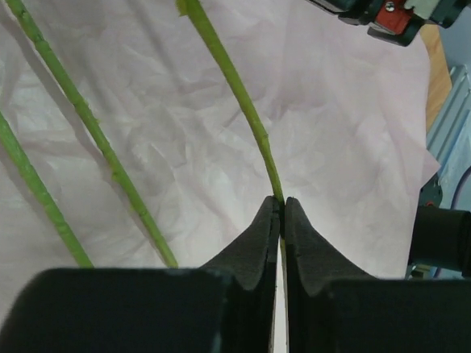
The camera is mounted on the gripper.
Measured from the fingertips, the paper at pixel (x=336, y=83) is 0.154 meters away.
